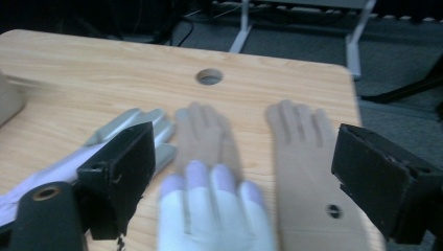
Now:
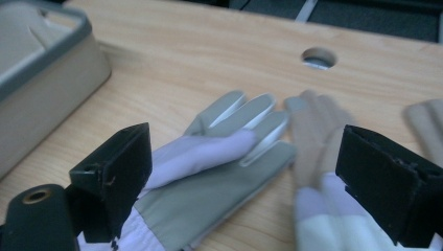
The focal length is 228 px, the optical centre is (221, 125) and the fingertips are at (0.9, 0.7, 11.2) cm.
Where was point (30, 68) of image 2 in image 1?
out of view
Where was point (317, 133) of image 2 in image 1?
[194, 134]
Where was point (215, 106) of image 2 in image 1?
[113, 122]
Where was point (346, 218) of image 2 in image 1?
[191, 191]
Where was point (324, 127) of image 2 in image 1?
[199, 128]
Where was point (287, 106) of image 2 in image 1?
[176, 116]
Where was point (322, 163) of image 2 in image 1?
[193, 156]
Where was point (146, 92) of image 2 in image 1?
[57, 118]
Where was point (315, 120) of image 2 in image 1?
[193, 124]
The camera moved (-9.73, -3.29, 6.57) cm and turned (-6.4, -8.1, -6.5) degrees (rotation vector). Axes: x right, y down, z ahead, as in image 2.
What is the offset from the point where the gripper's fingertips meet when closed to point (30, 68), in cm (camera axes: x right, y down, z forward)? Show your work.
Match in image 1: out of view, so can't triangulate
Estimated depth ≈ 24.0 cm
Right of the camera ≈ -20.3 cm
Down from the camera ≈ -6.0 cm
Offset = (right, down, depth) − fingertips = (-20.3, -6.0, 24.0) − (0.9, 0.7, 11.2) = (-21.2, -6.7, 12.8) cm
If I closed now, would that point be between the fingertips? no
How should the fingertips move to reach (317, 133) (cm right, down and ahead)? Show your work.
Match in image 1: (194, 134)
Lens distortion: small
Corrected for the turn = (194, 134) rotated by (6.4, 8.1, 6.5) degrees = (227, 107)
Disparity in x = 227 − 317 = -90 px
Pixels from centre = 227 − 221 = 6 px
Depth = (focal length × move right − pixels from centre × move ahead) / disparity = (228 × (-9.73) − 6 × 6.57) / (-90) = (-2218.44 − 39.42) / (-90) = -2257.86 / (-90) = 25.1 cm
Right of the camera = (x − centre x) × depth / focal length = (317 − 221) × 25.1 / 228 = 10.6 cm
Down from the camera = (y − centre y) × depth / focal length = (133 − 125) × 25.1 / 228 = 0.9 cm
Offset = (right, down, depth) − fingertips = (10.6, 0.9, 25.1) − (0.9, 0.7, 11.2) = (9.7, 0.2, 13.9) cm
If I closed now, would that point be between the fingertips? no
